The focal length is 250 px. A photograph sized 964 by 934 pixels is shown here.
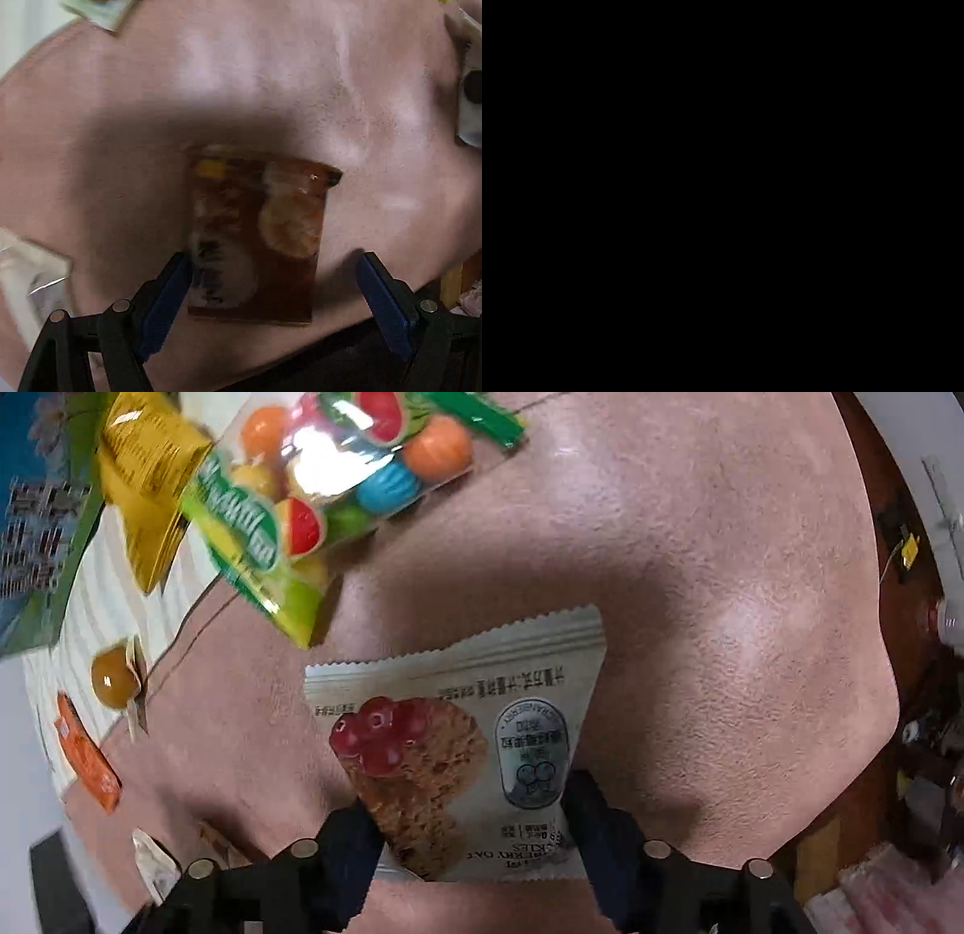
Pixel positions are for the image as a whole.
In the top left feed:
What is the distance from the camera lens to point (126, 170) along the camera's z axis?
0.117 metres

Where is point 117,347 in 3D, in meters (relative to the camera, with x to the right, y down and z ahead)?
(-0.040, 0.046, 0.060)

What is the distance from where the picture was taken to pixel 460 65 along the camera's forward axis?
9.9cm

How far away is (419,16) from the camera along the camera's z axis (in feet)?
0.293

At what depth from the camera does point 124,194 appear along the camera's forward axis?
12.0 centimetres

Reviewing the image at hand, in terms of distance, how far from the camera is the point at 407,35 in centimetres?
9.4

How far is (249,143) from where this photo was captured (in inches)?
4.48

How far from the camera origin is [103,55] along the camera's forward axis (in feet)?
0.325

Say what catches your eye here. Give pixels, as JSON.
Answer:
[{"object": "brown snack packet", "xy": [259, 236]}]

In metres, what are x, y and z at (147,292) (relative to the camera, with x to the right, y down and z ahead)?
(-0.038, 0.038, 0.088)

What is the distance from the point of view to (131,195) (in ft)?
0.393
